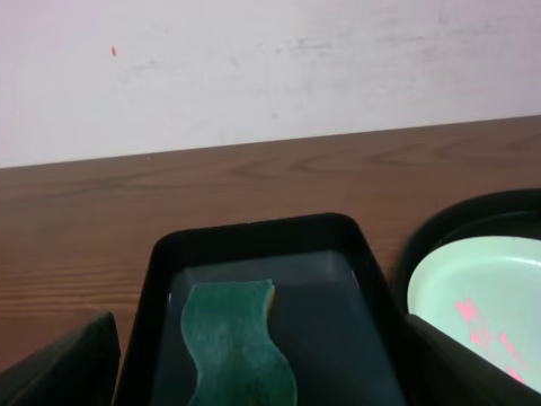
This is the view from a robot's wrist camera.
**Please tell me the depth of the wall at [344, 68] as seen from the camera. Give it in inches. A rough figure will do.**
~21 in

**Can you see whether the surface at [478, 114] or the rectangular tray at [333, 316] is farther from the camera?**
the surface at [478, 114]

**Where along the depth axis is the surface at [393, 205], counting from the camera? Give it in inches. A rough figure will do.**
~17 in

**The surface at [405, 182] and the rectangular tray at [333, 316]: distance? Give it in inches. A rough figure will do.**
~9 in

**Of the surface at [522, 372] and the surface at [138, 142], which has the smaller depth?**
the surface at [522, 372]

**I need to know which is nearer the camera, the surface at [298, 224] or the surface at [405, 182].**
the surface at [298, 224]

